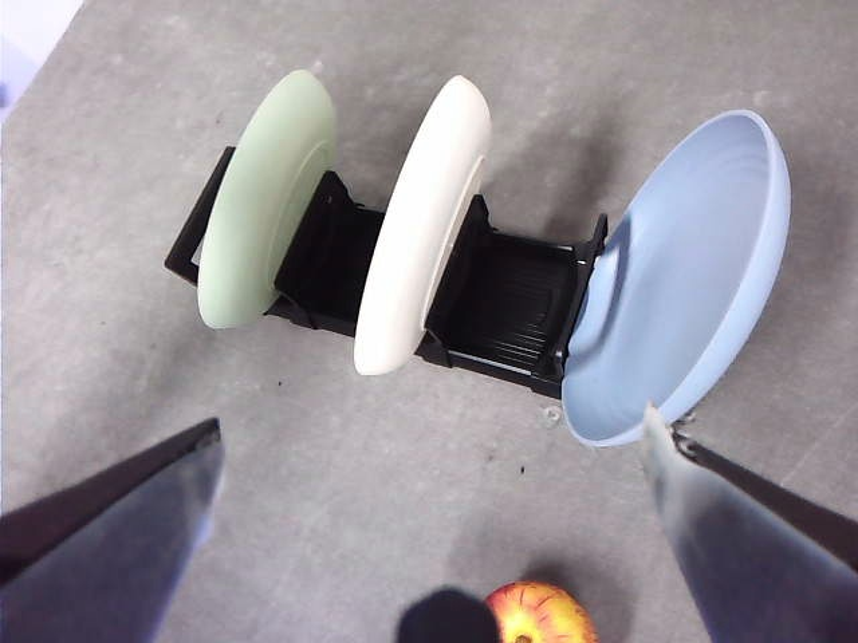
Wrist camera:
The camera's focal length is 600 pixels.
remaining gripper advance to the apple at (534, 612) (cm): 13.5
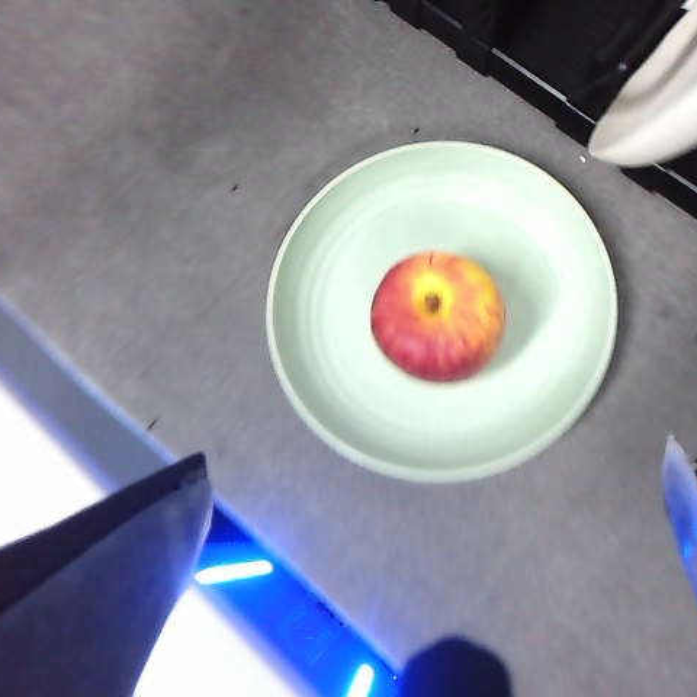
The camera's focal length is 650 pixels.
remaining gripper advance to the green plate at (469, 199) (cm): 28.9
